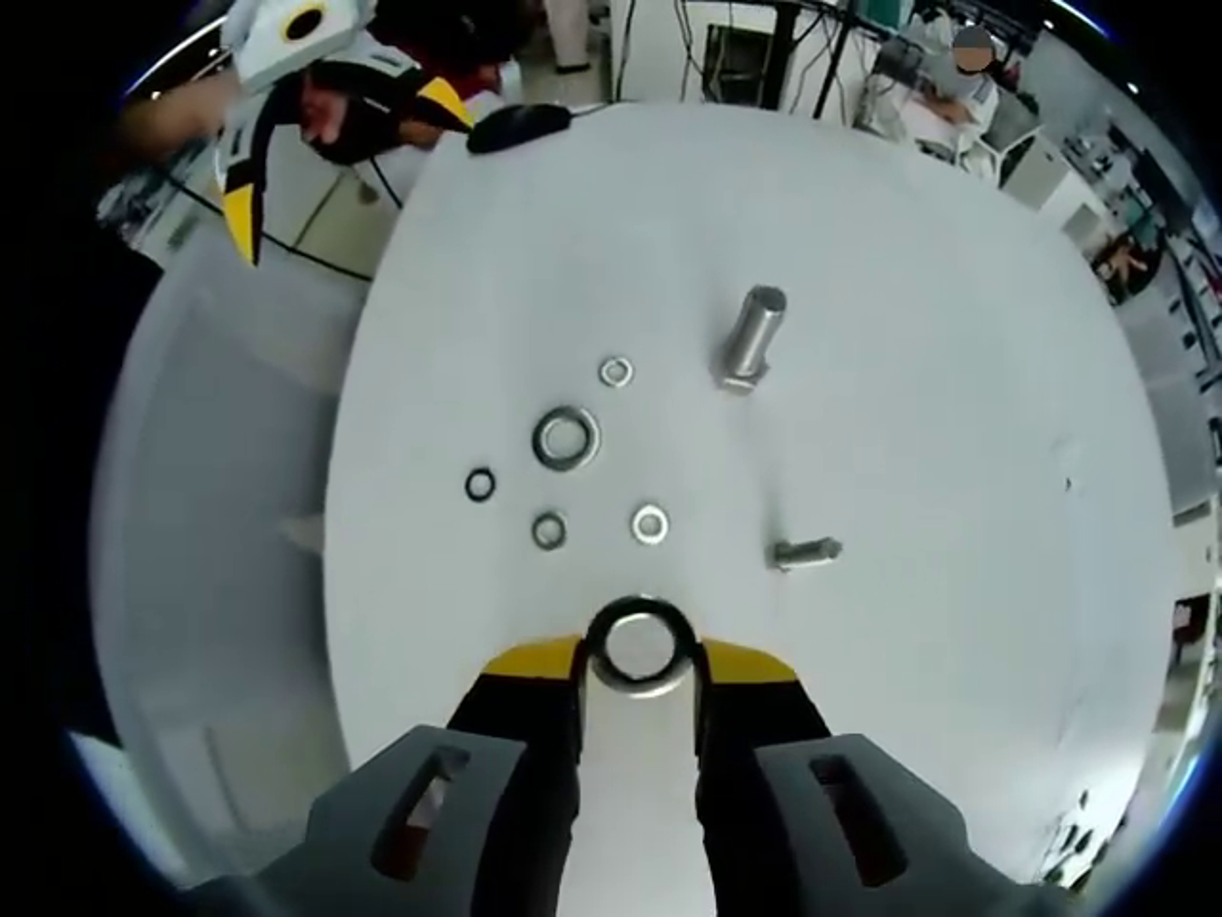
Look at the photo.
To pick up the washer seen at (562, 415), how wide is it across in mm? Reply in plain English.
To fit around the washer seen at (562, 415), the fingers should spread 36 millimeters.
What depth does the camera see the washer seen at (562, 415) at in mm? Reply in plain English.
The picture puts the washer seen at (562, 415) at a depth of 213 millimeters.
